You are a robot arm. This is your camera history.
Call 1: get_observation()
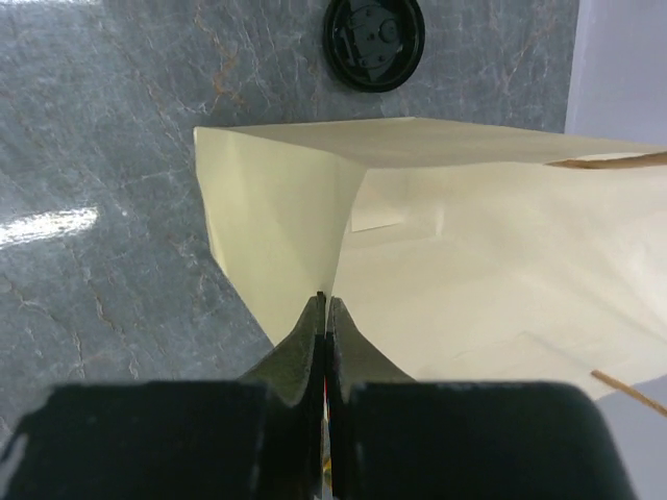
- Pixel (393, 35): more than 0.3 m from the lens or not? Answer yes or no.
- yes
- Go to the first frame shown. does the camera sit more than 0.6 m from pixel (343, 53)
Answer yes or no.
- no
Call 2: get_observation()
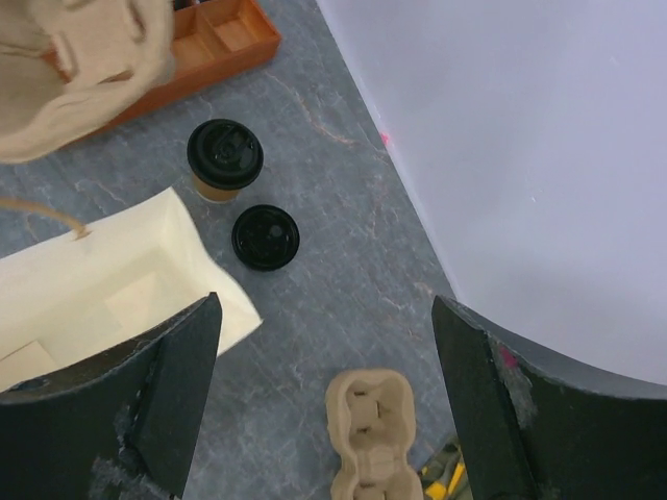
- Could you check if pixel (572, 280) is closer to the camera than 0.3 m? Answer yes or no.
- no
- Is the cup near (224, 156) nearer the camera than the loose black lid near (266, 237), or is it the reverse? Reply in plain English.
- The nearer one is the cup.
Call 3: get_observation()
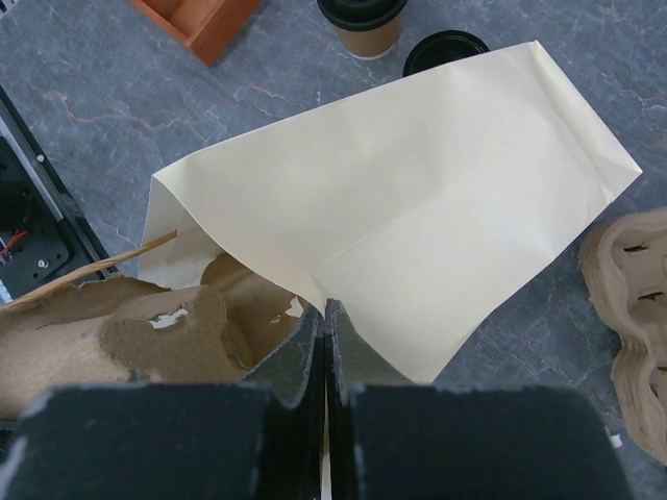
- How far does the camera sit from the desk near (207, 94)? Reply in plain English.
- I'd say 0.483 m.
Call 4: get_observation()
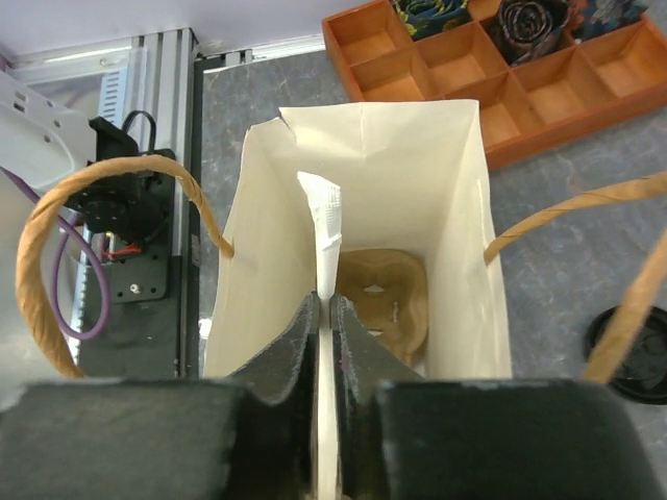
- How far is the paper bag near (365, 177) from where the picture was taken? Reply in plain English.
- Maybe 0.243 m.
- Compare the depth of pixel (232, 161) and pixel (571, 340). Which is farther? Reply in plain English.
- Pixel (232, 161) is the more distant one.
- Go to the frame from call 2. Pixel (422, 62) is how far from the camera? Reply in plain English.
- The depth is 0.597 m.
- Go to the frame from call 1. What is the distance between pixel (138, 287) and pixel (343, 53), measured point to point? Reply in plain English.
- Roughly 0.271 m in a straight line.
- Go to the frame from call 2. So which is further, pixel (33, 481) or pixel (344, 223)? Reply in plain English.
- I think pixel (344, 223).
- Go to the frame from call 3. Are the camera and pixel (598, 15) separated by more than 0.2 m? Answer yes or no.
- yes
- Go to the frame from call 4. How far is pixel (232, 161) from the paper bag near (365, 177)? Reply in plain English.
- Best guess: 0.322 m.
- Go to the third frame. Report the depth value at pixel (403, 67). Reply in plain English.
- I'd say 0.446 m.
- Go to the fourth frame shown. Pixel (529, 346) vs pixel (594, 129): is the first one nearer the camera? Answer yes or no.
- yes
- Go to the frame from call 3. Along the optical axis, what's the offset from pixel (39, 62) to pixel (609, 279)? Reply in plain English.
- That's about -0.191 m.
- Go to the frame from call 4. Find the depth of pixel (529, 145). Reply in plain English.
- Estimated at 0.455 m.
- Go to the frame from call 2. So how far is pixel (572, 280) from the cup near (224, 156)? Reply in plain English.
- roughly 0.457 m
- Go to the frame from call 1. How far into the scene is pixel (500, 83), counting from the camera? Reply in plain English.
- Around 0.438 m.
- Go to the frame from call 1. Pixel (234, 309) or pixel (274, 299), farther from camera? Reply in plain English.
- It's pixel (234, 309).
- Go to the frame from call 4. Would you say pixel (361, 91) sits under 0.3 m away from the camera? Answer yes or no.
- no
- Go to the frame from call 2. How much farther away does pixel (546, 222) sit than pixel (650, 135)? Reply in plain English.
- 0.122 m.
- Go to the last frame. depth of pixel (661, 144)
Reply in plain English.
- That's 0.464 m.
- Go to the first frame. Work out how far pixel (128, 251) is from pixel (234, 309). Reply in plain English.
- Best guess: 0.110 m.
